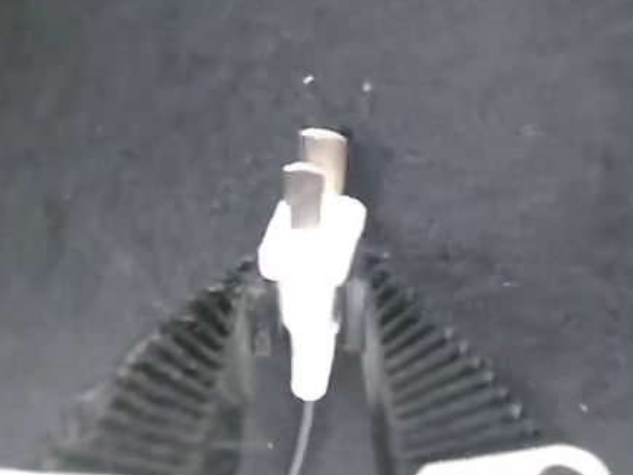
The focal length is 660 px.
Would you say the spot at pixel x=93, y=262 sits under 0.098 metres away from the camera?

No

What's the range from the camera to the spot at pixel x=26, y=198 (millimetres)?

It's about 122 millimetres away.

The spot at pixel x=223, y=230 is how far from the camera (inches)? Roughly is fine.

It's 5 inches away.

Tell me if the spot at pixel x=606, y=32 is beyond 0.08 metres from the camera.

Yes

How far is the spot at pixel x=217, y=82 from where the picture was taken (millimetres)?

About 113 millimetres.

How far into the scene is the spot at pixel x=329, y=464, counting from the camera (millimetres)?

I'd say 150 millimetres.

